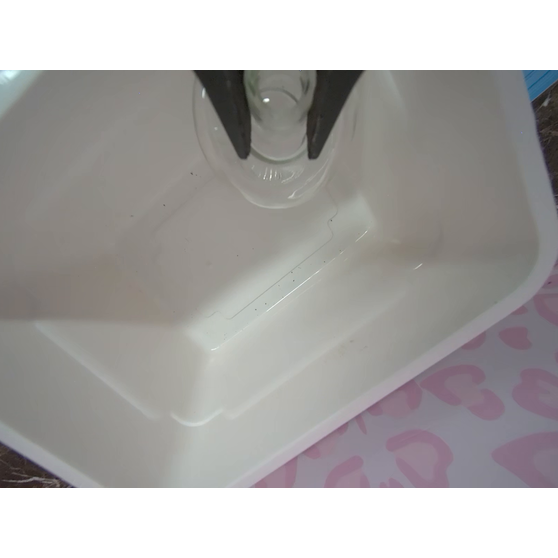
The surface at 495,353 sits 301 mm from the camera.
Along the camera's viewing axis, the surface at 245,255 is 288 mm out.
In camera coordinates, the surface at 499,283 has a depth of 146 mm.
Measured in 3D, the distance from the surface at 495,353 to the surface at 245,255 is 340 mm.
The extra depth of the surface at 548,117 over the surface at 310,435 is 116 mm.
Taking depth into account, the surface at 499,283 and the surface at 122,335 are 306 mm apart.
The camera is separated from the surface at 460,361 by 315 mm.
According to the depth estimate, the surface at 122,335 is 229 mm from the camera.
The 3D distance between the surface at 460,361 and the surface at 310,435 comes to 273 mm.
